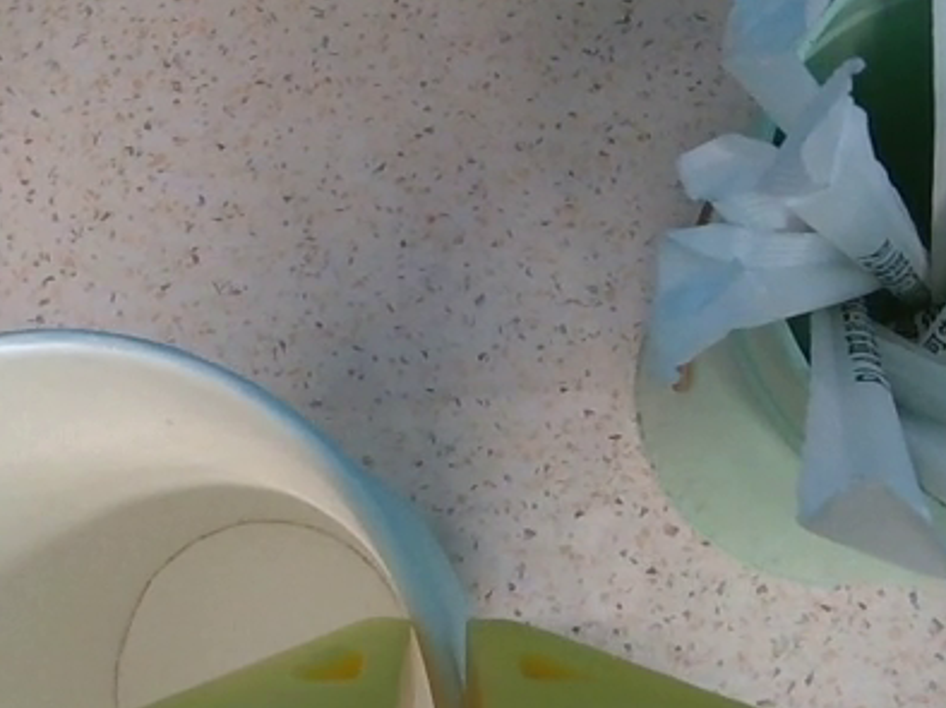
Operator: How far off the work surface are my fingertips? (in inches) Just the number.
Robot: 7.4
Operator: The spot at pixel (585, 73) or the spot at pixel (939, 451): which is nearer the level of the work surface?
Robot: spot at pixel (585, 73)
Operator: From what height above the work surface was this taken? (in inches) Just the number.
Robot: 11.3
